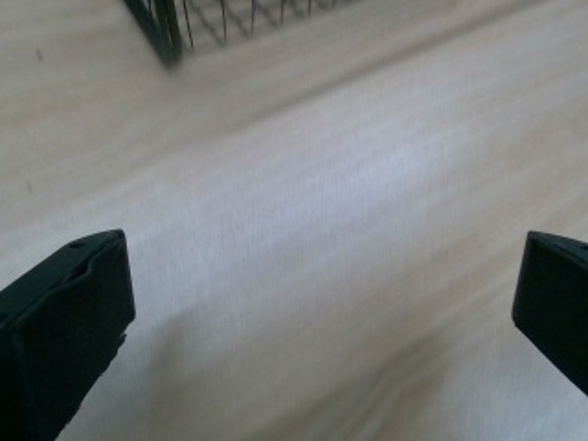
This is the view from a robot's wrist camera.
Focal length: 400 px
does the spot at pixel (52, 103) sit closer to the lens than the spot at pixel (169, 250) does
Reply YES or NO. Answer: NO
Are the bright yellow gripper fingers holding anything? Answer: Fingers are black, not yellow, and nothing's between them.
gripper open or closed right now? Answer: Open, fingers wide apart
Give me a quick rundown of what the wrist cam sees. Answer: The view is mostly a pale wood-grain surface with a soft bright patch of reflected light. Two dark gripper fingers come in from the left and right edges. At the top there's part of a dark-framed wire mesh object, mostly cut off by the frame.
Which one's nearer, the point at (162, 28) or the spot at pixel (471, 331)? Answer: spot at pixel (471, 331)
